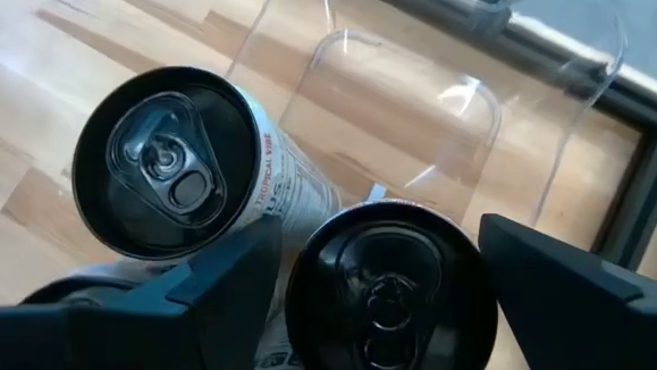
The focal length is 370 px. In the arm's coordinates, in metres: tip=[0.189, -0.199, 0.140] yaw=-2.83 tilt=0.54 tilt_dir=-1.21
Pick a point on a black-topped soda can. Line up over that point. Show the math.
Black-topped soda can: at (392, 302)
Spot straight below the gripper: (386, 229)
Gap right in the image ≈ 0.001 m
Gap up in the image ≈ -0.019 m
Image right, in the arm's axes = (cos(yaw), sin(yaw)) = (cos(-2.83), sin(-2.83)) = (-0.952, -0.307)
Image up, in the arm's axes = (-sin(yaw), cos(yaw)) = (0.307, -0.952)
Move = gap right · image right + gap up · image up = 0.001 · (-0.952, -0.307) + (-0.019) · (0.307, -0.952) = (-0.007, 0.018) m
Target = tip + move = (0.189, -0.199) + (-0.007, 0.018) = (0.182, -0.181) m
Length of the move = √((-0.007)² + 0.018²) = 0.019 m
Lined up before the move (within 0.02 m)? 0.019 < 0.02, so yes
